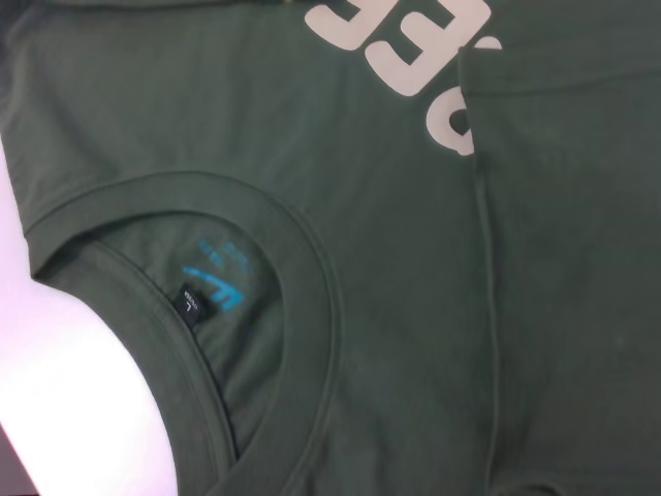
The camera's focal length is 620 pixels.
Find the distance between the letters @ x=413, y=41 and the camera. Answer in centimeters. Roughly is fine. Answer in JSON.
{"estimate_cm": 30}
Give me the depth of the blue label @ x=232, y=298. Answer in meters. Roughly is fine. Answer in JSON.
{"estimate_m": 0.28}
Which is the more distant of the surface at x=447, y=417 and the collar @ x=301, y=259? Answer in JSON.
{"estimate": "collar @ x=301, y=259"}
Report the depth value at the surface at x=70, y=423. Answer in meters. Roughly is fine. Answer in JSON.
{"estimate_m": 0.29}
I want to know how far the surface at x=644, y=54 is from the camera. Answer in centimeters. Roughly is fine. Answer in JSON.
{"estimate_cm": 26}
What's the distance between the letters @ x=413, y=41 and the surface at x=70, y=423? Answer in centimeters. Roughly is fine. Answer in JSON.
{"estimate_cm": 24}
